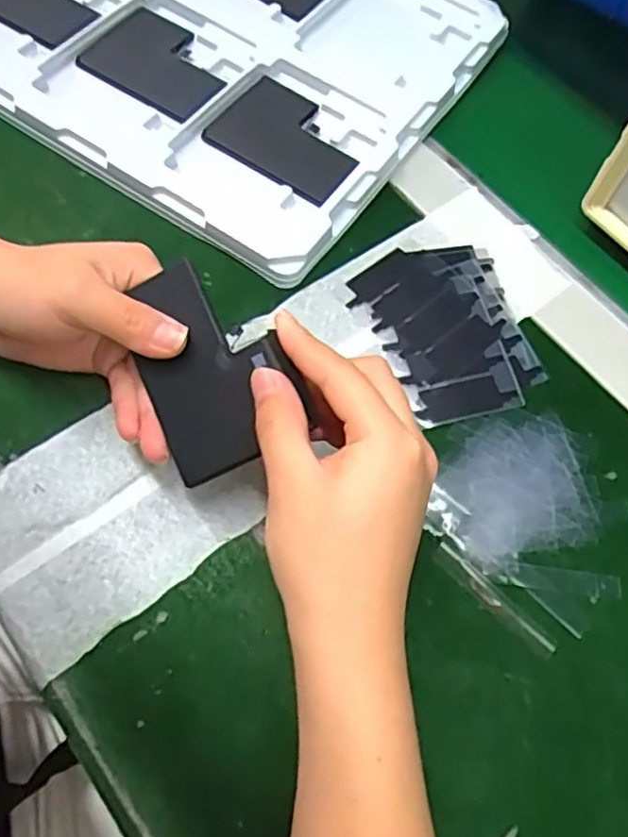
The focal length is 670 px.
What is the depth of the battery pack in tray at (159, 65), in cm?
43.3
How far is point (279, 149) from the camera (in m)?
0.42
